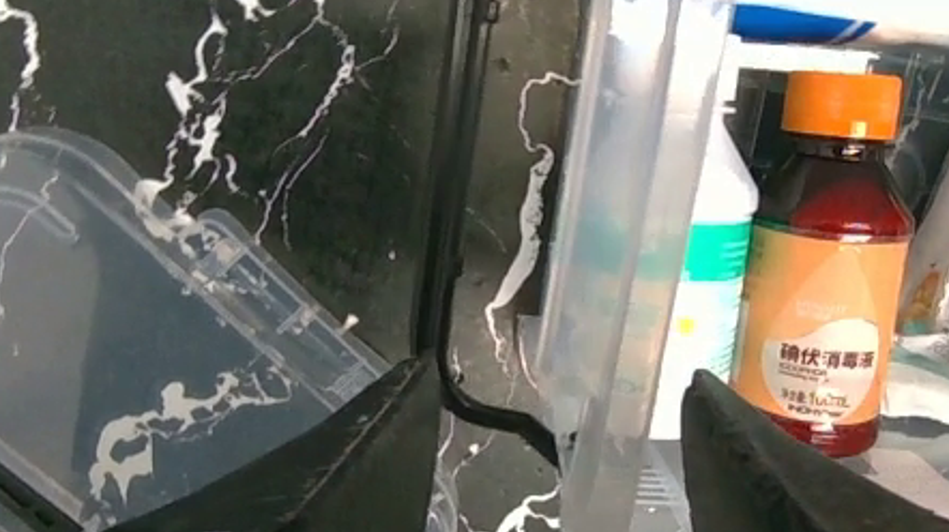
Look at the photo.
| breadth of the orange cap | 1.5 centimetres |
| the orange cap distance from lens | 20.8 centimetres |
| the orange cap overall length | 2.7 centimetres |
